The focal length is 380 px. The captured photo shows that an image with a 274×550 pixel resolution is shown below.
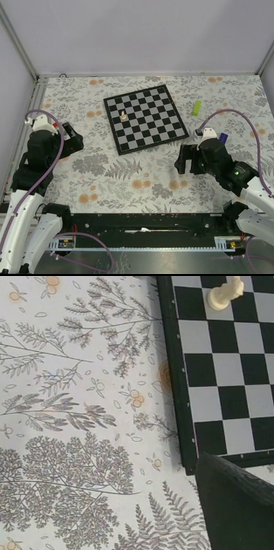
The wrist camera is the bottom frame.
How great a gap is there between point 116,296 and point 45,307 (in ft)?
0.255

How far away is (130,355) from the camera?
15.08 inches

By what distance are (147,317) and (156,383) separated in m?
0.071

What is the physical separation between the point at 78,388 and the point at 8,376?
0.065 m

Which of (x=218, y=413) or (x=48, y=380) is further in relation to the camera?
(x=218, y=413)

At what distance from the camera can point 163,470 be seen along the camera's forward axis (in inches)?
14.85

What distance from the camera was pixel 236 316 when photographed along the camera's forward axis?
426 millimetres

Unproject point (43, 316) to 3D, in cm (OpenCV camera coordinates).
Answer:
(-8.9, -9.1, 34.9)

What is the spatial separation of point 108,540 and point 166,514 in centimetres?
6.4

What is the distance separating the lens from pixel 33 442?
12.77 inches

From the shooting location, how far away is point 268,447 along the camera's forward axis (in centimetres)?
41.6

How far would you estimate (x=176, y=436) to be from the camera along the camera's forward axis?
390 millimetres

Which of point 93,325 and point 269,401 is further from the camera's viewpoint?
point 269,401

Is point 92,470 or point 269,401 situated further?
point 269,401

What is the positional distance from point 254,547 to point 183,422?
0.898 feet

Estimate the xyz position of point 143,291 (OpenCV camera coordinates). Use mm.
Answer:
(6, -130, 404)

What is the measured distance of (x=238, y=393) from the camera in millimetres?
410

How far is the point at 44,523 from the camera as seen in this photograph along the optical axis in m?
0.317

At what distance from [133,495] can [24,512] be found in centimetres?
10.3

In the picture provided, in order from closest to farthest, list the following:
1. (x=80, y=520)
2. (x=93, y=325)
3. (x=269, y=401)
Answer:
(x=80, y=520) → (x=93, y=325) → (x=269, y=401)

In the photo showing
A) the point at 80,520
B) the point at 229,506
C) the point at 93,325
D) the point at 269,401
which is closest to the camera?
the point at 229,506

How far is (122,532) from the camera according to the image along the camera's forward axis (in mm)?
347

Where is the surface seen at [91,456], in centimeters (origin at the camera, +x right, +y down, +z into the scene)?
(-4.2, 4.0, 34.7)
